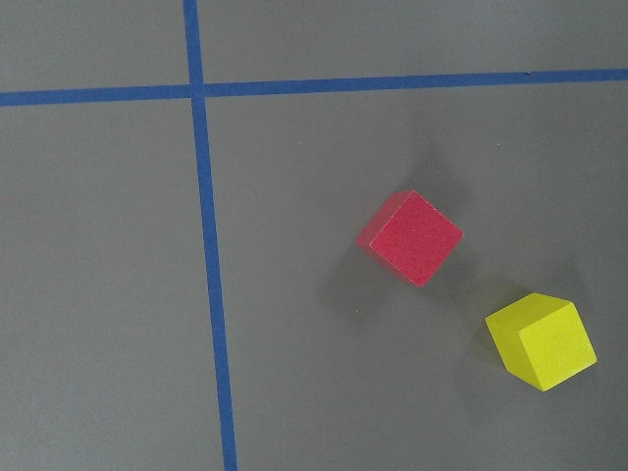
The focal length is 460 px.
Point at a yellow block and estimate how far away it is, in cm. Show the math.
Pixel: (540, 334)
Edge pixels: (521, 299), (562, 381)
Span in pixels = sqrt((562 - 521)^2 + (381 - 299)^2) = 92 px
True span: about 6.8 cm
Distance from the camera = focal length * true span / span in pixels = 460 * 6.8 / 92 = 34.0 cm
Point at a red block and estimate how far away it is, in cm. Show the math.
Pixel: (408, 235)
Edge pixels: (386, 266), (433, 207)
Span in pixels = sqrt((433 - 386)^2 + (266 - 207)^2) = 75 px
True span: about 5.3 cm
Distance from the camera = focal length * true span / span in pixels = 460 * 5.3 / 75 = 32.5 cm
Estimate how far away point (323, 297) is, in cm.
36.2
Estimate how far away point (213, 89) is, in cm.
34.3
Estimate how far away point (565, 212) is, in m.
0.385
